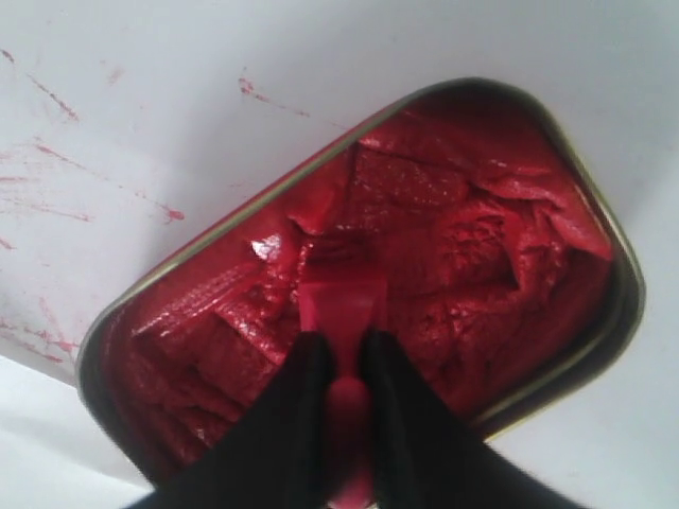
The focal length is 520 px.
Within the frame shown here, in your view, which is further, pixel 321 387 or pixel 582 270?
pixel 582 270

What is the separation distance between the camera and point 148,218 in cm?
12.3

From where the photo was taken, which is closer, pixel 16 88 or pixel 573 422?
pixel 16 88

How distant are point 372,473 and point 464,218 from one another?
6.0 cm

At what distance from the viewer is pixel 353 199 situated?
0.124 m

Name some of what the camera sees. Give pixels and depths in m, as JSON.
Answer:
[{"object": "stamp", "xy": [340, 308], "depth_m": 0.109}]

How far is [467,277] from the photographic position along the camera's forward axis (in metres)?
0.128

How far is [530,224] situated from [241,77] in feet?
0.245

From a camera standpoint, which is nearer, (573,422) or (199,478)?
(199,478)

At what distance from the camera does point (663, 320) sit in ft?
0.433

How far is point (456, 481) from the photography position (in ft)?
0.209

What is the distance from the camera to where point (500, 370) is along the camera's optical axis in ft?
0.428

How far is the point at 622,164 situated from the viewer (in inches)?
4.73

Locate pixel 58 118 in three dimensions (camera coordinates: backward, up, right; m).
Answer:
(-0.117, 0.025, -0.062)

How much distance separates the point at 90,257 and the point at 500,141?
0.100 meters

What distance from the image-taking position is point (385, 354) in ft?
0.334

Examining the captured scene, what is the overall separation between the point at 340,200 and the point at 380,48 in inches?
1.38

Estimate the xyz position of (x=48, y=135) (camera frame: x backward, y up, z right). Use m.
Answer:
(-0.118, 0.021, -0.065)
